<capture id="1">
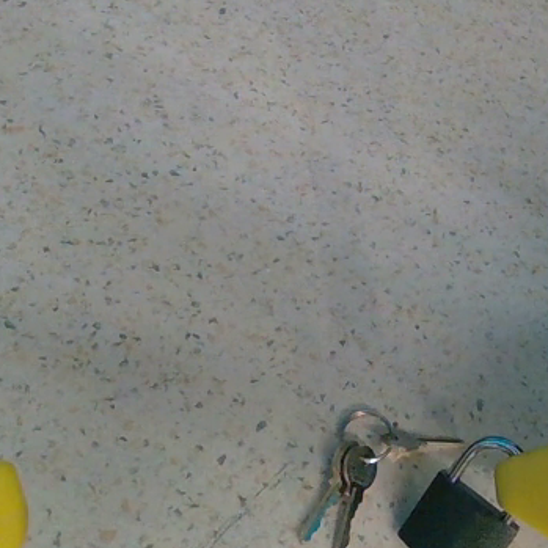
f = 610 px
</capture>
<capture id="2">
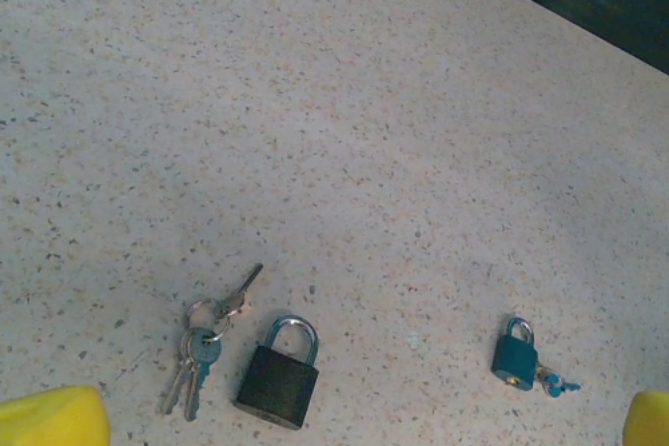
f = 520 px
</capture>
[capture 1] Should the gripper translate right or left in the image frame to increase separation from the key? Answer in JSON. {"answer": "left"}
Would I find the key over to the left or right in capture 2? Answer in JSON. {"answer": "left"}
